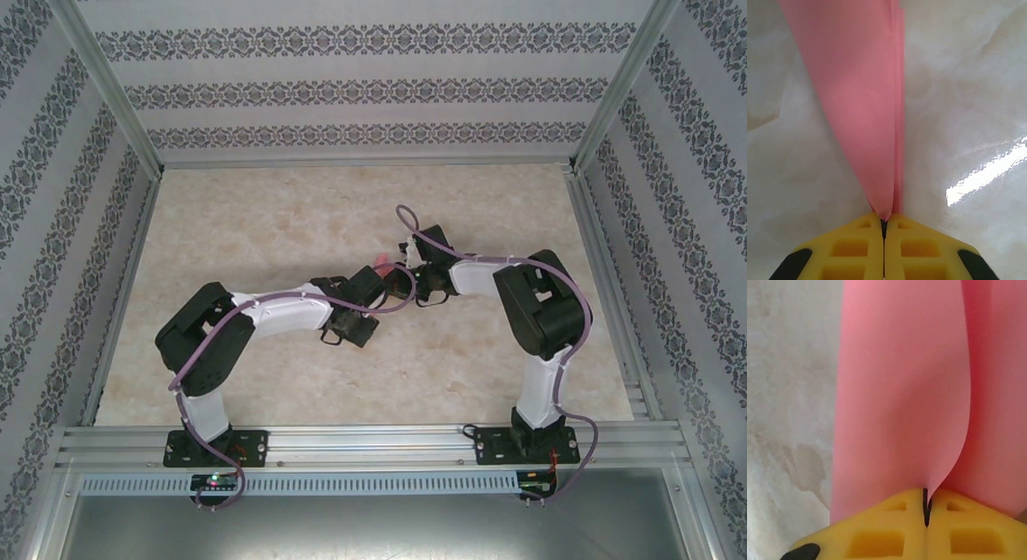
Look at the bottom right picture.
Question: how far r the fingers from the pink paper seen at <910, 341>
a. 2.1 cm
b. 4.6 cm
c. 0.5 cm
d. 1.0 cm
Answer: b.

